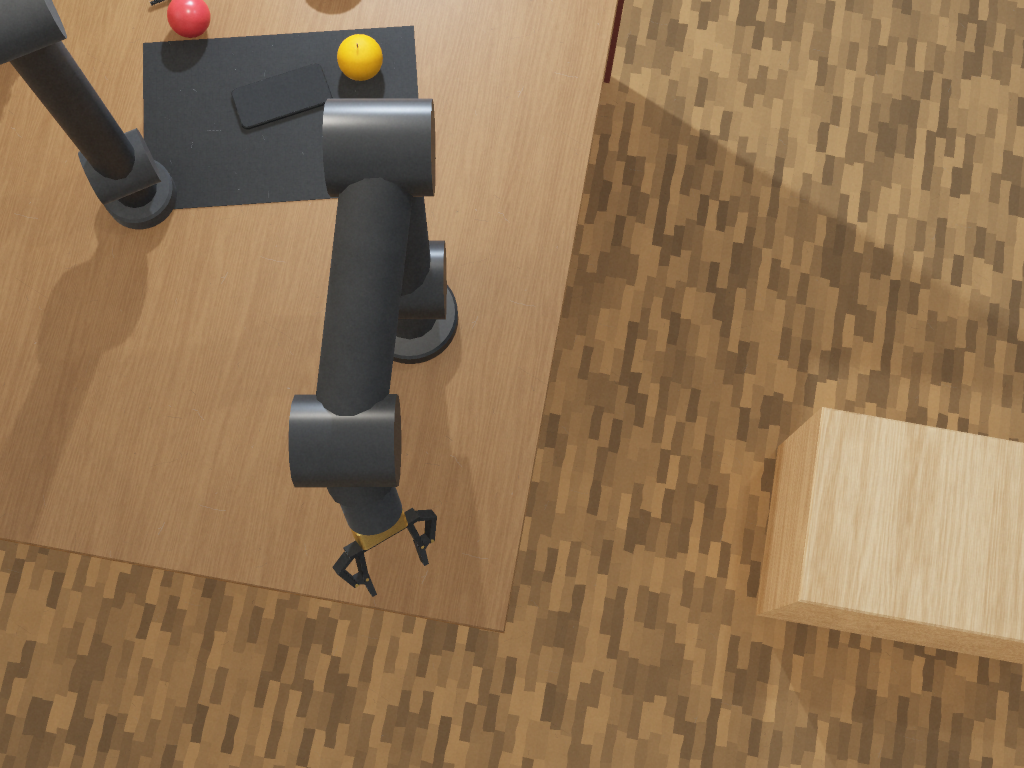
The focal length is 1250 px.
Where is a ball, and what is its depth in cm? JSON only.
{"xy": [188, 17], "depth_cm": 193.4}
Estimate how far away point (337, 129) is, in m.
1.352
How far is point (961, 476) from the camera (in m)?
2.319
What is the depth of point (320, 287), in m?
1.894
